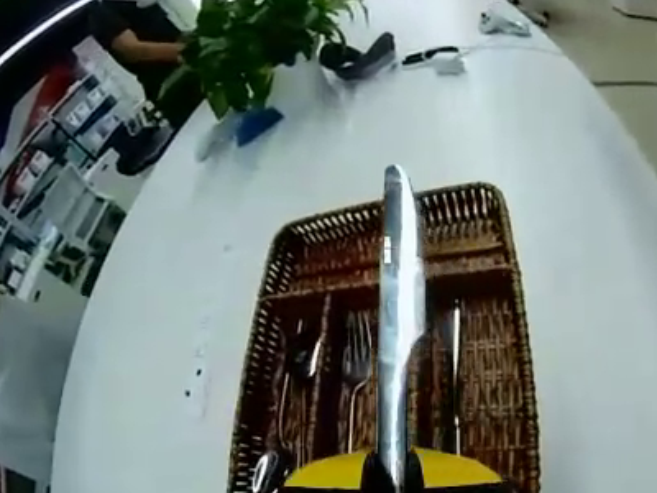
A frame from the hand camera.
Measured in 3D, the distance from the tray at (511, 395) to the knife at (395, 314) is 0.172 m.
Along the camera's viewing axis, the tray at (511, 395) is 0.226 m out.
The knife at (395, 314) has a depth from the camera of 0.134 m.
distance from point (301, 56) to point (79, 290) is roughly 2.745 m
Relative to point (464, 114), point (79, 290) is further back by 1.870 m.
